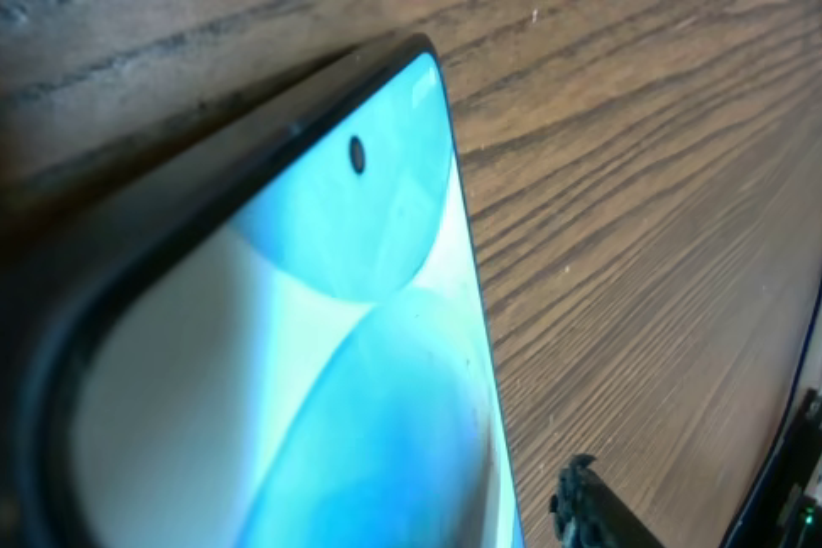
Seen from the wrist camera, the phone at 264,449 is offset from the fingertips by 2 cm to the left.
